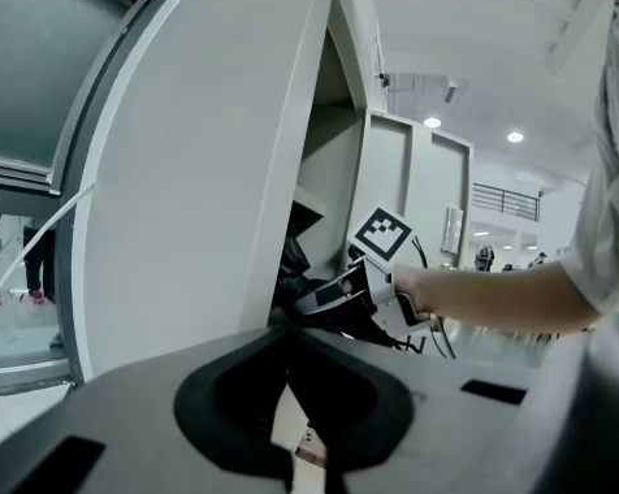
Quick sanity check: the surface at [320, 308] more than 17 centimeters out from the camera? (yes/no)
Yes
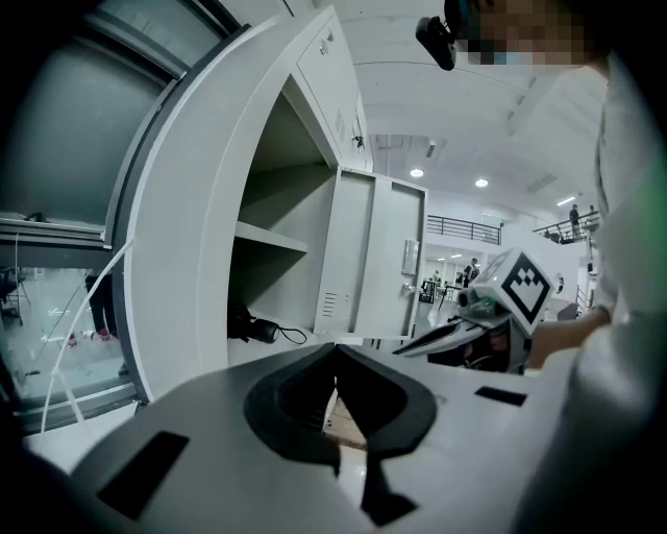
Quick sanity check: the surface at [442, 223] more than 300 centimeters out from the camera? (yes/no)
Yes
